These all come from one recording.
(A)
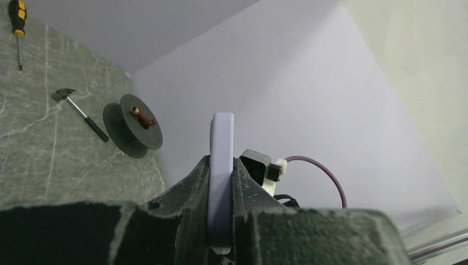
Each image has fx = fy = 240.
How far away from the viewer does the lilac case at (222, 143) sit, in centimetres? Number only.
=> 12.4
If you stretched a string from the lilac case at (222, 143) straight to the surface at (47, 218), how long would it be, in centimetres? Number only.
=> 9.3
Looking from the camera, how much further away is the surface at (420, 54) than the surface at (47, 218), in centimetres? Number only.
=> 81.8
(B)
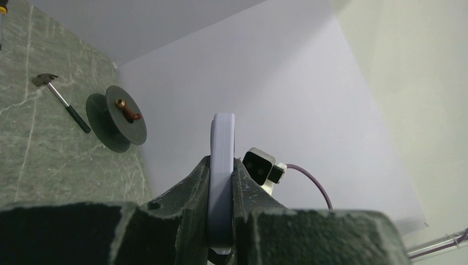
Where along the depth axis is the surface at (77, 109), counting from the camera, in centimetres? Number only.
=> 62.3
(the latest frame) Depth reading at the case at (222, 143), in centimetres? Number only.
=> 12.4
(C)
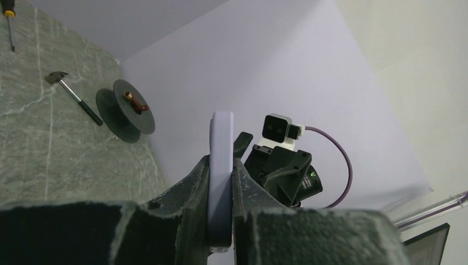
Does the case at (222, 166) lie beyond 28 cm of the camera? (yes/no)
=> no
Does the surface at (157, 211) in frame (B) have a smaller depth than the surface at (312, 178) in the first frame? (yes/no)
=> yes
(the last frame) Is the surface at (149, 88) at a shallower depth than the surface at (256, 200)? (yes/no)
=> no
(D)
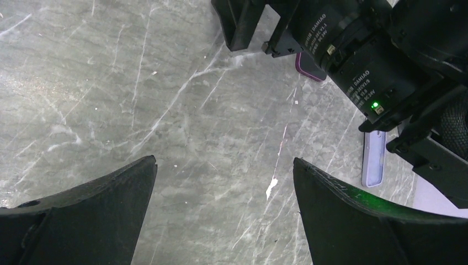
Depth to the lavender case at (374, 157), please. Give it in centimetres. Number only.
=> 51.6
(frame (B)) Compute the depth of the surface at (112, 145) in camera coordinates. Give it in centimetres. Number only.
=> 70.7
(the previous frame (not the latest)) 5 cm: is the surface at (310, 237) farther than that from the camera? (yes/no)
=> no
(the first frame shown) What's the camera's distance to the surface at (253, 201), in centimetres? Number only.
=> 8.1
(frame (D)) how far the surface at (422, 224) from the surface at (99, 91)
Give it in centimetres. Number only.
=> 23.5
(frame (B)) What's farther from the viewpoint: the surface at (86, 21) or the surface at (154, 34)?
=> surface at (154, 34)
